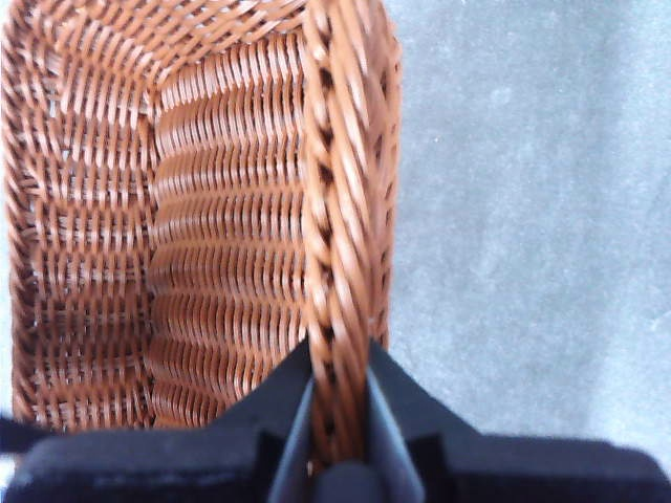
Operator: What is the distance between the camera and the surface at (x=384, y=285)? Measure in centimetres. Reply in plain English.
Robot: It's about 13cm away.
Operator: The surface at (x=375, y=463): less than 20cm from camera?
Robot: Yes
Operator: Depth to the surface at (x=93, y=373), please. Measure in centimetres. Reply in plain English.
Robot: Around 21cm.
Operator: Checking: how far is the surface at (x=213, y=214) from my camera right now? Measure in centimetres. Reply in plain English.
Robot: Roughly 19cm.
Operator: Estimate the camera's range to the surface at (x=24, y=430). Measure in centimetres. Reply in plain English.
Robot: I'd estimate 19cm.
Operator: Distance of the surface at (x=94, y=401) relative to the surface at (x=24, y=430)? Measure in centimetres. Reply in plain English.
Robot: About 3cm apart.
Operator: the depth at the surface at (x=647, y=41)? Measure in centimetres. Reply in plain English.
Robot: The depth is 24cm.
